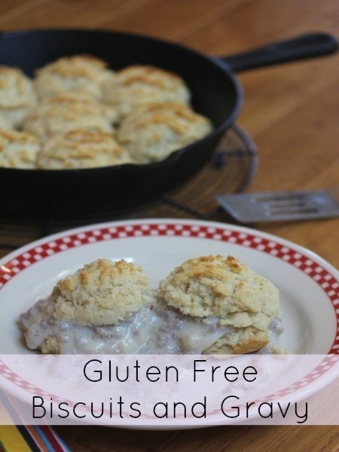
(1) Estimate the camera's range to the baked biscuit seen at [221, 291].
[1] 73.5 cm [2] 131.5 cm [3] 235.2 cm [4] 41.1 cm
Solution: 1
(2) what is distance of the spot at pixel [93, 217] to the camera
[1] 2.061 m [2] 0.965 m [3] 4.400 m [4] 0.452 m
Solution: 2
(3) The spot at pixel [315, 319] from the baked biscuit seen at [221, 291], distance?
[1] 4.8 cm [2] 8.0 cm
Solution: 2
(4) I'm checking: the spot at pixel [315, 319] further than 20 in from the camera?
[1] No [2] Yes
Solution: 2
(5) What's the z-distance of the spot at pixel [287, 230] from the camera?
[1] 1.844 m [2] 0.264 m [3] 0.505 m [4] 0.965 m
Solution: 4
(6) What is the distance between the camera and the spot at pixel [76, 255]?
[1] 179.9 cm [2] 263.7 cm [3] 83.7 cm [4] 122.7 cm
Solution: 3
